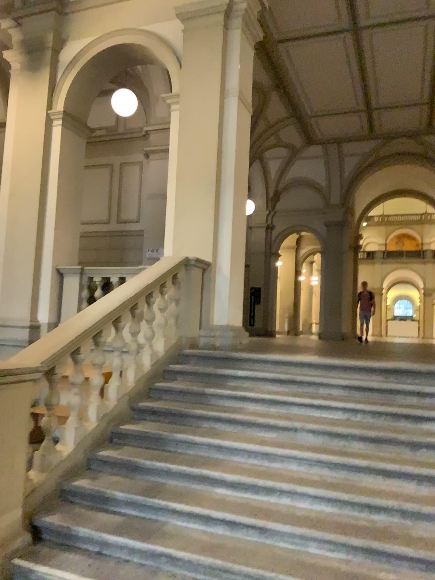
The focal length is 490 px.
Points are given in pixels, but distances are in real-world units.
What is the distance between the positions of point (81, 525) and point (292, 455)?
152 cm

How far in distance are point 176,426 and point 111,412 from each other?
0.59 m

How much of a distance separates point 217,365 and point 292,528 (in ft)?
7.18

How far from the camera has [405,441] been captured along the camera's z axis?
3.57 metres

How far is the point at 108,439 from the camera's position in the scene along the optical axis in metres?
3.94

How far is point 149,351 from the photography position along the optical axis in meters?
4.78

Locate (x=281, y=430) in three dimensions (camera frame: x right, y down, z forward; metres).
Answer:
(0.50, 1.13, 3.88)

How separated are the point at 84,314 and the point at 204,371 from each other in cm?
150

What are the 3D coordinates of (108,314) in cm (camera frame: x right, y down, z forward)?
(-91, 22, 405)

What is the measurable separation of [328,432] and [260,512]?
0.95 metres

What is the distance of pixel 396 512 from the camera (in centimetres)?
298

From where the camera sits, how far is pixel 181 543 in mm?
2898

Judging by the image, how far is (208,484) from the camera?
3385 millimetres

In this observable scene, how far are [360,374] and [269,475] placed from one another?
1570 mm

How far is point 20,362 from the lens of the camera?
2984 mm

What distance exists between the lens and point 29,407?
307 centimetres

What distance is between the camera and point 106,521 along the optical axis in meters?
3.15

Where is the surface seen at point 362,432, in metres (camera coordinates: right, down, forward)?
(1.11, 1.11, 3.73)
